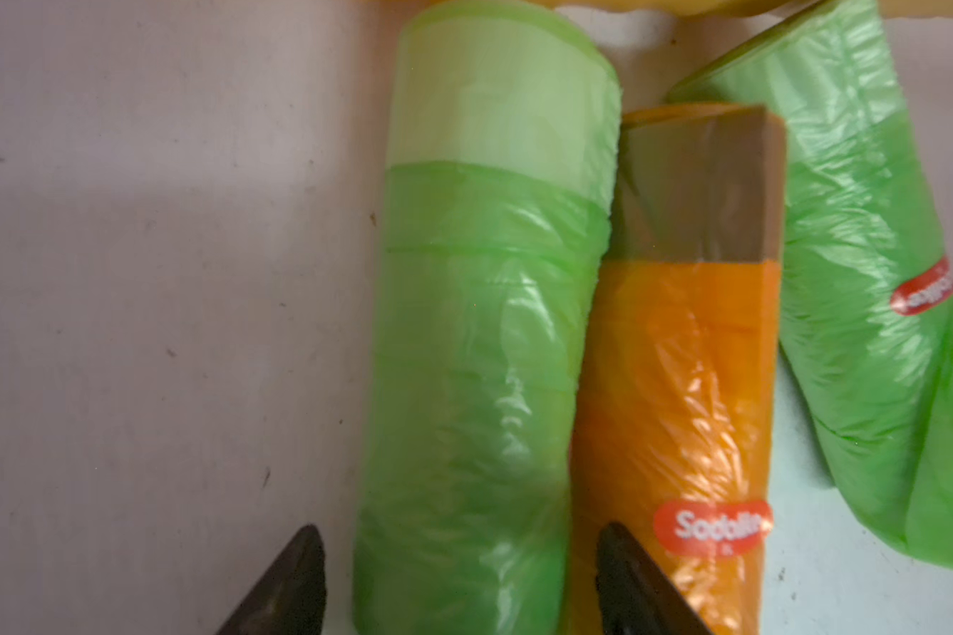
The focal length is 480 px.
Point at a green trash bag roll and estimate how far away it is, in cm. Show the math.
Location: (883, 348)
Edge pixels: (766, 32), (942, 564)
Size in pixels = sqrt((942 - 766)**2 + (564 - 32)**2) = 560 px
True size ~ 14.3 cm
Distance = focal length * true size / size in pixels = 480 * 14.3 / 560 = 12.3 cm
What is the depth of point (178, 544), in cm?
9.8
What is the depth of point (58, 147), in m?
0.09
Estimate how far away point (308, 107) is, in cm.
10.6
